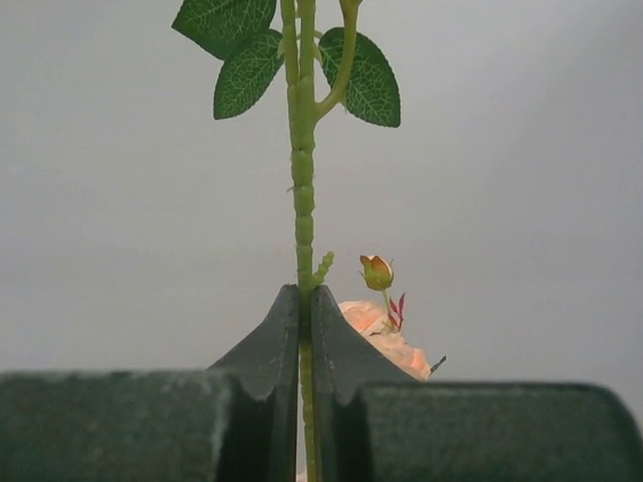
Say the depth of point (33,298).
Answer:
~590 millimetres
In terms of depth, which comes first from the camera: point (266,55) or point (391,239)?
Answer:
point (266,55)
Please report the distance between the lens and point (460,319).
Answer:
~532 millimetres
